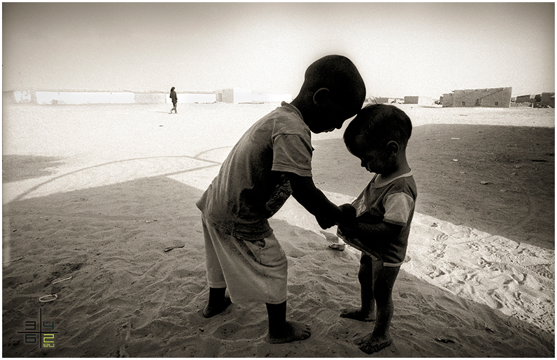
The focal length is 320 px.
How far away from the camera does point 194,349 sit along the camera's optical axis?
75.0 inches

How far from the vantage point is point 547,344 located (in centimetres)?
197

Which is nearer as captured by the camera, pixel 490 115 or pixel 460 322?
pixel 460 322

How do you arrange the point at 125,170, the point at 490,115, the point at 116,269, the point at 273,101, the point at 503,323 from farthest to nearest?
the point at 273,101 → the point at 490,115 → the point at 125,170 → the point at 116,269 → the point at 503,323

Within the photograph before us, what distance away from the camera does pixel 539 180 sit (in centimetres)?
544

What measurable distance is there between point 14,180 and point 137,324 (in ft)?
19.5

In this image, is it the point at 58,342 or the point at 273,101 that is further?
the point at 273,101

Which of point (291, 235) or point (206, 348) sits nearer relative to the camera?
point (206, 348)

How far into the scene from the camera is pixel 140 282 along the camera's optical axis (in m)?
2.65

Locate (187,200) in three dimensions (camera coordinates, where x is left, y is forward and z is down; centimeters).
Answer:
(143, 502, 32)

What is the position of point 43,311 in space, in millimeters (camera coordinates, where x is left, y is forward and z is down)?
(1680, 2271, 942)

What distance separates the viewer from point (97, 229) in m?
3.78

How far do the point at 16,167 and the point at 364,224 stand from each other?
869 centimetres

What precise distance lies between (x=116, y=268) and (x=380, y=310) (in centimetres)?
229

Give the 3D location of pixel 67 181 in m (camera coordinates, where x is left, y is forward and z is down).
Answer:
(4.02, 6.05, 0.03)

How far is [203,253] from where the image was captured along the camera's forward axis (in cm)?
320

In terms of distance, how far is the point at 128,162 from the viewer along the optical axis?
786cm

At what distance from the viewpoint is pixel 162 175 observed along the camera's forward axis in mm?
6566

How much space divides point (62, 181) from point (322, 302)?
19.1 feet

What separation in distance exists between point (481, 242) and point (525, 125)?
9.91 m

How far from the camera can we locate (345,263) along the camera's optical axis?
2988 millimetres

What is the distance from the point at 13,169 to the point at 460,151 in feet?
34.7

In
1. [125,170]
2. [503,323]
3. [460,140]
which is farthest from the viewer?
[460,140]
